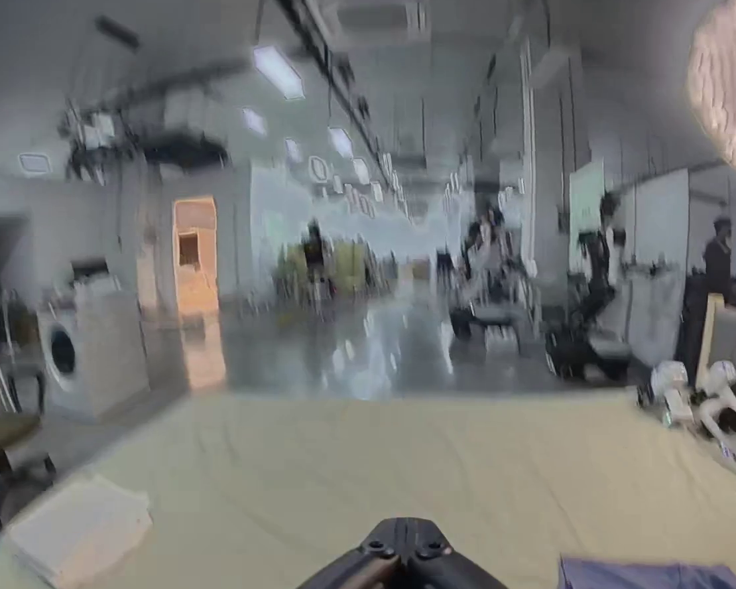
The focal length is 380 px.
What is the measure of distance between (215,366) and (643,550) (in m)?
3.52

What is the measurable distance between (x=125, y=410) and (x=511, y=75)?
817.7 centimetres

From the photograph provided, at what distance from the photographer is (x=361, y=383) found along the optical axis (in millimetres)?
2774

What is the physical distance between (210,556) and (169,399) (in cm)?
230.5

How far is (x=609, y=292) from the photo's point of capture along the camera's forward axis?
8.295 feet

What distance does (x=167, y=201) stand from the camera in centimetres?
732.2

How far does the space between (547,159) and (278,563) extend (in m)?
6.66

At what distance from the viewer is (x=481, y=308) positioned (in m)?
4.11

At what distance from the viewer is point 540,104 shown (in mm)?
5582

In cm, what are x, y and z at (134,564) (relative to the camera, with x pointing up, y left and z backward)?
(-40.5, 40.0, -42.6)

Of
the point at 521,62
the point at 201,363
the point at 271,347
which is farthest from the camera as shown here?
the point at 521,62

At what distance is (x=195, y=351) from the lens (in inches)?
155.30

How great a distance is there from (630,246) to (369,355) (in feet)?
9.45

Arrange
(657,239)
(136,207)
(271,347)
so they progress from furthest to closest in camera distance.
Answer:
(136,207) → (271,347) → (657,239)

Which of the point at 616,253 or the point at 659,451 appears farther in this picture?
the point at 616,253

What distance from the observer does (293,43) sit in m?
4.87

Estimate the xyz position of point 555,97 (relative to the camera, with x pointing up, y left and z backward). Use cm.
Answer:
(359.6, -307.4, -551.9)

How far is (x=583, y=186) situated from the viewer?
3879 mm

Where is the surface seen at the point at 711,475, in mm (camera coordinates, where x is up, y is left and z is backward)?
(-384, -793, -543)

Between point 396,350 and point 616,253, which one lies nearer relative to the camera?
point 616,253

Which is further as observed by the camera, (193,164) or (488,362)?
(193,164)

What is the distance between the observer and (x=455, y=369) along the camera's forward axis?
3093 mm

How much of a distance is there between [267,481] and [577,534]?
2.008 feet
